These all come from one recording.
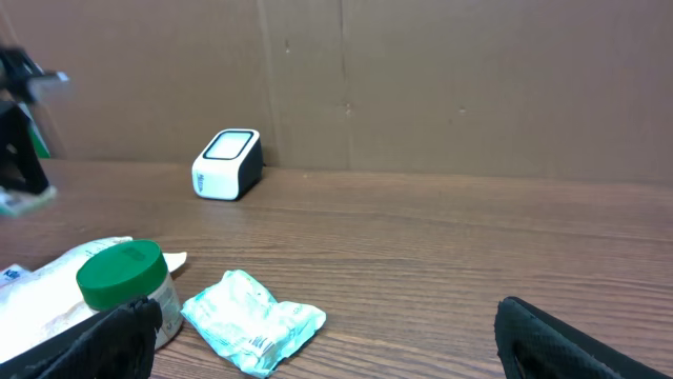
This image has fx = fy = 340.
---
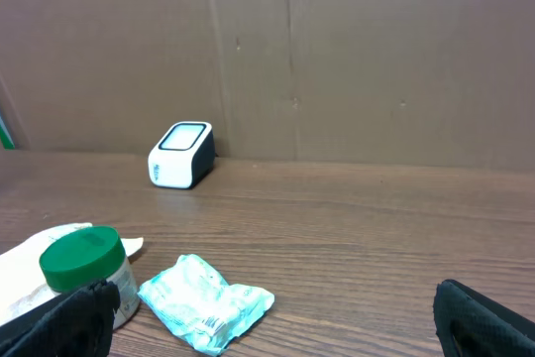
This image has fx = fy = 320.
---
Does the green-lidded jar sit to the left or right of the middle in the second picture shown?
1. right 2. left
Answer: 2
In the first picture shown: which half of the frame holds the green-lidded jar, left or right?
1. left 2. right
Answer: 1
